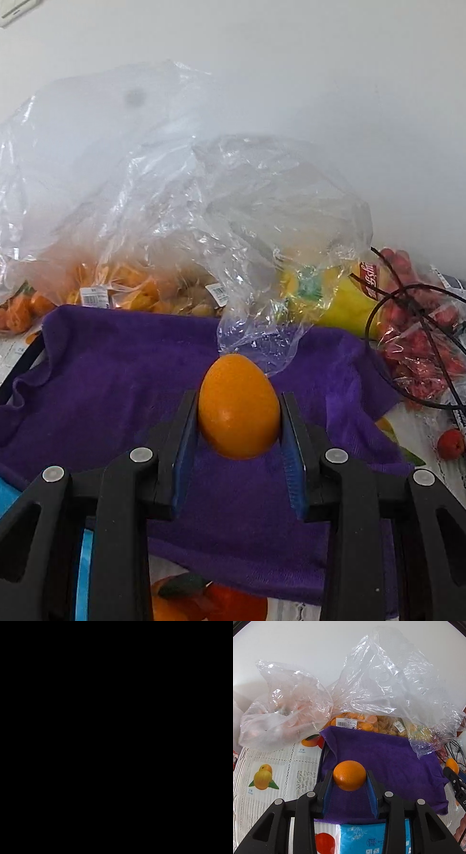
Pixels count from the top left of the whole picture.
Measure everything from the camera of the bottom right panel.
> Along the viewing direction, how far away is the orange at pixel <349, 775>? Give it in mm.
Somewhere near 104 mm.
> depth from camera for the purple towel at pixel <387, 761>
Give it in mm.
The depth is 264 mm.
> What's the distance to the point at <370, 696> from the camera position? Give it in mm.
126 mm, roughly.
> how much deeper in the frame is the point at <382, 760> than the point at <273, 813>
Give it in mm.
Close to 216 mm.
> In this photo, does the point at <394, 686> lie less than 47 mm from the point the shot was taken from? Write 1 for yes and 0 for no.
0
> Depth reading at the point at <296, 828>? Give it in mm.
It's 39 mm away.
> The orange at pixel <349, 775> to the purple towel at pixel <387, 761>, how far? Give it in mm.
188 mm or so.
